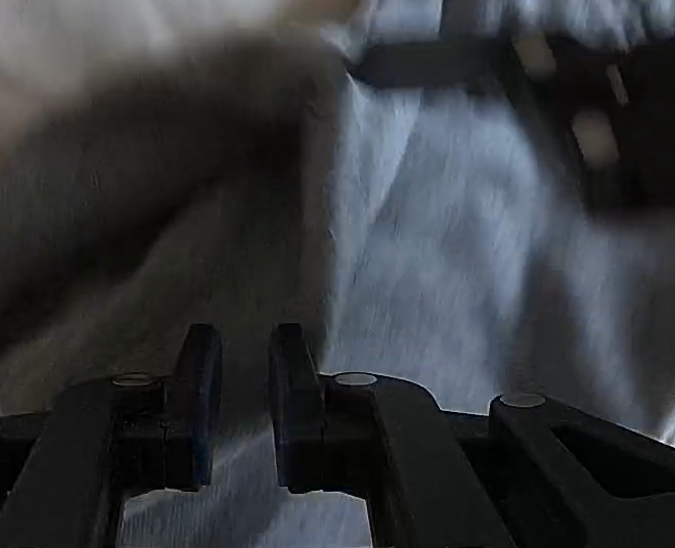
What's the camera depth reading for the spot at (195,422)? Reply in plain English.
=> The z-distance from the camera to the spot at (195,422) is 10.5cm.
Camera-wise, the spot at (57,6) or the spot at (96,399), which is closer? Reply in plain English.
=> In the comparison between the spot at (57,6) and the spot at (96,399), the closer to the camera is the spot at (96,399).
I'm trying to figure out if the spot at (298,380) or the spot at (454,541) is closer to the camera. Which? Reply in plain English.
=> Checking the spot at (298,380) against the spot at (454,541), the one with less depth is the spot at (454,541).
